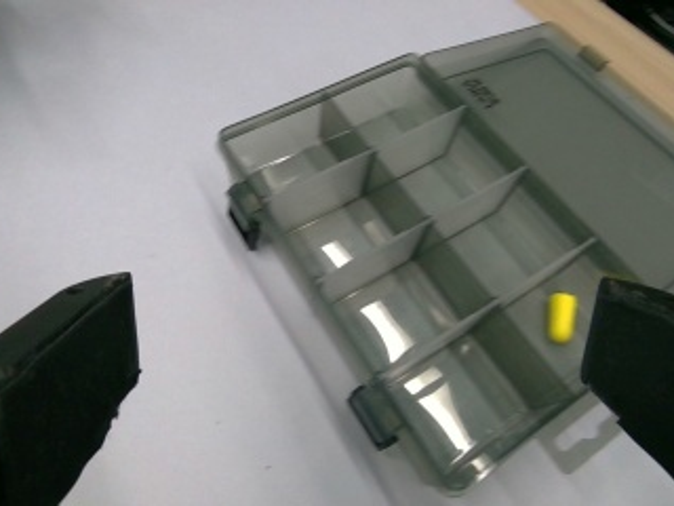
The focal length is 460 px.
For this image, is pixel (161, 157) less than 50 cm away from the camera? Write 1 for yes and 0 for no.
1

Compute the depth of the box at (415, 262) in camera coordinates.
24.9 cm.

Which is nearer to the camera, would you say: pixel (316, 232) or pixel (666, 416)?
Pixel (666, 416).

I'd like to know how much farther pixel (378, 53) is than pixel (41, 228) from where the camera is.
8.0 cm.

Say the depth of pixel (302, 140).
27.2 cm.

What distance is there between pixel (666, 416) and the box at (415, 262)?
17.6 cm.

